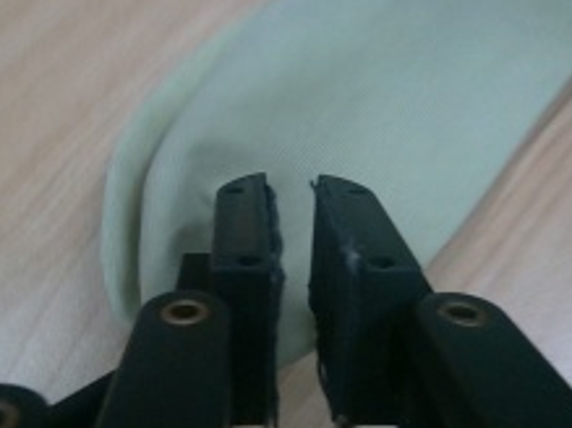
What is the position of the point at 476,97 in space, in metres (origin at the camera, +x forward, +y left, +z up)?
(0.152, -0.049, 0.030)

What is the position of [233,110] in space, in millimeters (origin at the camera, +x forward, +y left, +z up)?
(133, 13, 24)

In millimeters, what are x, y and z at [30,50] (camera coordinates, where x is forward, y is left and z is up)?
(154, 72, 46)

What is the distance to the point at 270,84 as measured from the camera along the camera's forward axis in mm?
138

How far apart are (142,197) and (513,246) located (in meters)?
0.087

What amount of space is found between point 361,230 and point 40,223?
84 millimetres

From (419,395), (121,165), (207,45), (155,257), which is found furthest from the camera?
(207,45)

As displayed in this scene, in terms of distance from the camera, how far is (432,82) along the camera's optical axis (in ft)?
0.484

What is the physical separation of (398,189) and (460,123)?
0.031 m

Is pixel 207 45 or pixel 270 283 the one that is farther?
pixel 207 45

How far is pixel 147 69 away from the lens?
15.4 cm

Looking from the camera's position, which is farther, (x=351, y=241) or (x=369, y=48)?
(x=369, y=48)

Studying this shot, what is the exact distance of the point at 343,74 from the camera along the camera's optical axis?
0.144m

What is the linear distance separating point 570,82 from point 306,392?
112 mm

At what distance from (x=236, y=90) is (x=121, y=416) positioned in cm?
9.5

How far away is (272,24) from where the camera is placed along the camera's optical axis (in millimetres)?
153

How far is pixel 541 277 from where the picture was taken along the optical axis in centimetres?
13.5

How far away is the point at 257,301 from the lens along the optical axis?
0.256ft

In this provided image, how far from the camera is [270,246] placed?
0.278ft

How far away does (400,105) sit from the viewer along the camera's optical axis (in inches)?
5.57

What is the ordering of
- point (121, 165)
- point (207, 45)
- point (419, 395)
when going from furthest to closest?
point (207, 45)
point (121, 165)
point (419, 395)

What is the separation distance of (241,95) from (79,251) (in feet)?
0.175

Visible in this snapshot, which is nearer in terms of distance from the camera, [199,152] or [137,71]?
[199,152]
